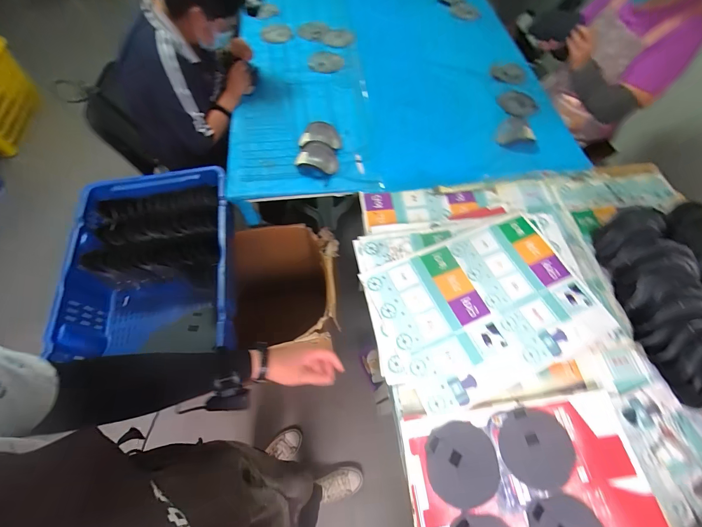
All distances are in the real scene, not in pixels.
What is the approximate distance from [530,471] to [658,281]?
0.54m

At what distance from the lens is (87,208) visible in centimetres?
98.3

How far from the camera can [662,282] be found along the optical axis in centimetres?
72.6

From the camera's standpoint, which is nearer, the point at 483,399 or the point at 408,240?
the point at 483,399

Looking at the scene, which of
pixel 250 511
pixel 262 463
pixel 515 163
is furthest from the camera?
pixel 515 163

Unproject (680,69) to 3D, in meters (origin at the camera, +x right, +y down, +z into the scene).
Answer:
(1.320, -0.778, 1.221)

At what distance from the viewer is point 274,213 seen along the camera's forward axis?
181.4cm

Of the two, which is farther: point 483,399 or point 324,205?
point 324,205

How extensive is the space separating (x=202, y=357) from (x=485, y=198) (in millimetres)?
888

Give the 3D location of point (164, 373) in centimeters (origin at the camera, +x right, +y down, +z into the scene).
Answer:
(-29.3, 17.3, 47.7)

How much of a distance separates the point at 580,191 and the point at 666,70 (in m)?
0.77

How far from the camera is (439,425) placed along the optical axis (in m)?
0.66

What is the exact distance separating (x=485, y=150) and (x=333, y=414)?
1.69m

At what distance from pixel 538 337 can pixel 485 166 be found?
0.71m

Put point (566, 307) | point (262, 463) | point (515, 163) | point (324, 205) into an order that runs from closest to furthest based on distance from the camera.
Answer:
point (262, 463) < point (566, 307) < point (515, 163) < point (324, 205)

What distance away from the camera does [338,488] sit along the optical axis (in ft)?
3.92

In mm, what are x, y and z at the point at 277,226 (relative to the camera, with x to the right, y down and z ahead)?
(-268, -134, 1110)

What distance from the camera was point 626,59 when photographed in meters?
1.18

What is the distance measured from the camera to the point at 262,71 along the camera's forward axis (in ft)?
4.05

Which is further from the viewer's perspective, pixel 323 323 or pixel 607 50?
pixel 607 50

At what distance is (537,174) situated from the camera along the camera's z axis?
1.03 m

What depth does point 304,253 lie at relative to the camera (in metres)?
1.22

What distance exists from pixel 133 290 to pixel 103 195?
12.98 inches
